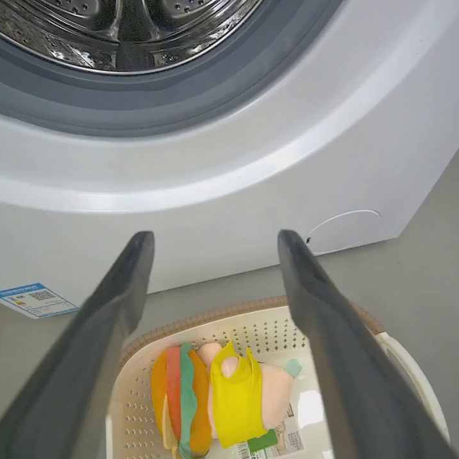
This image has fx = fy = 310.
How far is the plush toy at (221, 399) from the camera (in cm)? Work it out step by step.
Physical size ≈ 15.2 cm
Edges: (152, 402), (289, 398)
Size in the image = sqrt((289 - 152)^2 + (402 - 398)^2) = 137 px
Depth = focal length * physical size / size in the image = 310 * 15.2 / 137 = 34.4 cm
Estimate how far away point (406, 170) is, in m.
0.35
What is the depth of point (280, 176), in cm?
32.0
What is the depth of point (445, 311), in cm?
45.3
